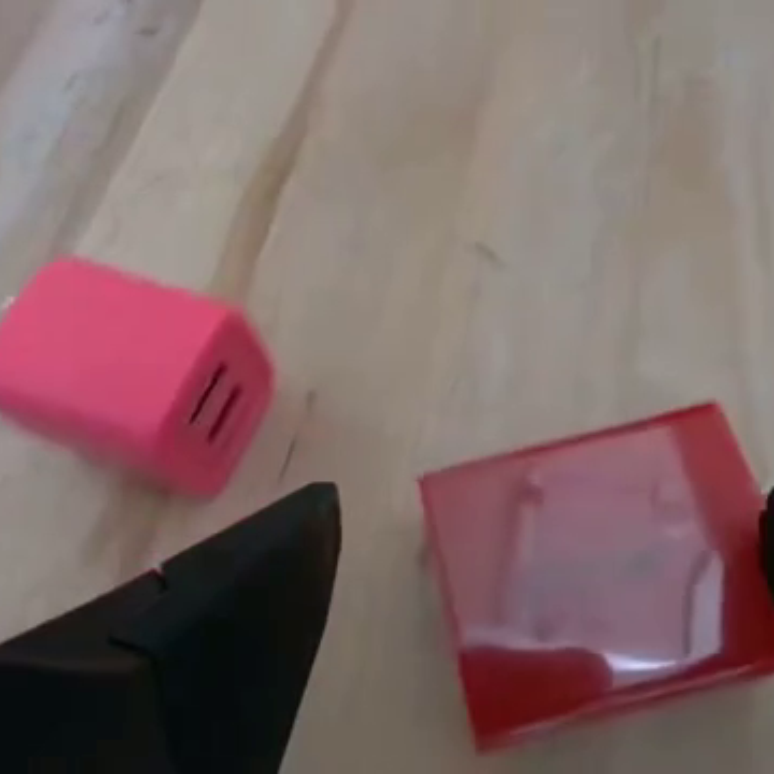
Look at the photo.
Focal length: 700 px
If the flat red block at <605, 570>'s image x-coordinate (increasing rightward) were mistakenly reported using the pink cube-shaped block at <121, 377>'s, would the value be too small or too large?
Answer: too small
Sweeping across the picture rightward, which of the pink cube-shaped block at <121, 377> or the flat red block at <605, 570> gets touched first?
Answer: the pink cube-shaped block
